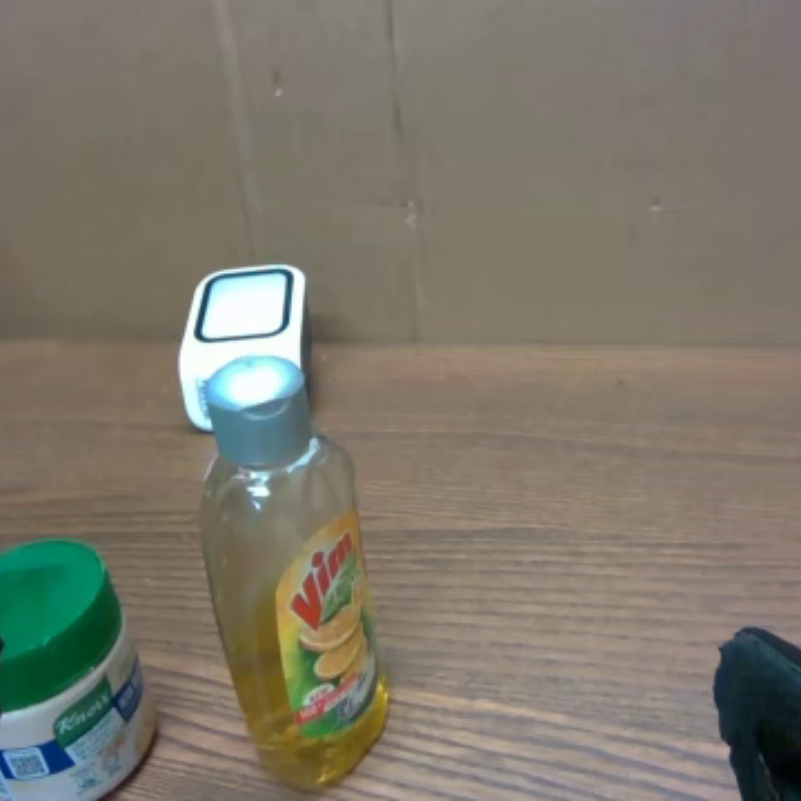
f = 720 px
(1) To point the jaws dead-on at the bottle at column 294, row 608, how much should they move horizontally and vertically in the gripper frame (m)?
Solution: 0.03 to the left, 0.09 down
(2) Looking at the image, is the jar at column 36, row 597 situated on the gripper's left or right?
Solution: left
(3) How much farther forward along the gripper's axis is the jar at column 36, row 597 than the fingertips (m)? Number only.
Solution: 0.13
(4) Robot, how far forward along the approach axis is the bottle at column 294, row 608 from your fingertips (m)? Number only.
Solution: 0.11
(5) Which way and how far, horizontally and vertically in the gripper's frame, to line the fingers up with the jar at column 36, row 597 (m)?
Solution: 0.12 to the left, 0.10 down
